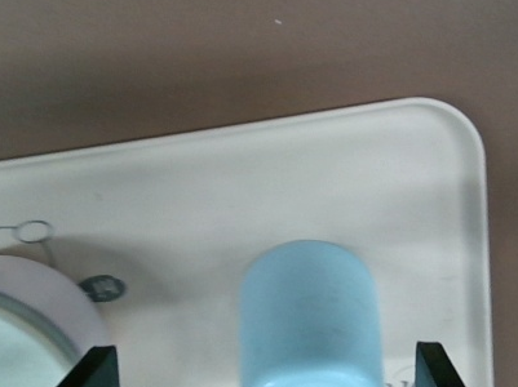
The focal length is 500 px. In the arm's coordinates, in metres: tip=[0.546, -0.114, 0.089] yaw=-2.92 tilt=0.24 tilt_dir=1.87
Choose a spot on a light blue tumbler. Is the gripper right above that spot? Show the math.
Light blue tumbler: at (310, 359)
Going straight down, the gripper lands at: (276, 227)
Offset right in the image ≈ 0.014 m
Offset up in the image ≈ -0.018 m
Image right, in the arm's axes = (cos(yaw), sin(yaw)) = (cos(-2.92), sin(-2.92)) = (-0.976, -0.220)
Image up, in the arm's axes = (-sin(yaw), cos(yaw)) = (0.220, -0.976)
Move = offset right * image right + offset up * image up = 0.014 * (-0.976, -0.220) + (-0.018) * (0.220, -0.976) = (-0.018, 0.014) m
Target = tip + move = (0.546, -0.114) + (-0.018, 0.014) = (0.528, -0.100) m
Length of the move = sqrt((-0.018)^2 + 0.014^2) = 0.023 m
Lined up (within 0.02 m)? 0.023 >= 0.02, so no
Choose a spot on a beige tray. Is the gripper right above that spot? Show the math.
Beige tray: at (451, 185)
Going straight down, the gripper lands at: (276, 227)
Offset right in the image ≈ 0.088 m
Offset up in the image ≈ 0.020 m
Image right, in the arm's axes = (cos(yaw), sin(yaw)) = (cos(-2.92), sin(-2.92)) = (-0.976, -0.220)
Image up, in the arm's axes = (-sin(yaw), cos(yaw)) = (0.220, -0.976)
Move = offset right * image right + offset up * image up = 0.088 * (-0.976, -0.220) + 0.020 * (0.220, -0.976) = (-0.081, -0.039) m
Target = tip + move = (0.546, -0.114) + (-0.081, -0.039) = (0.465, -0.153) m
Length of the move = sqrt((-0.081)^2 + (-0.039)^2) = 0.090 m
Lined up (within 0.02 m)? 0.090 >= 0.02, so no
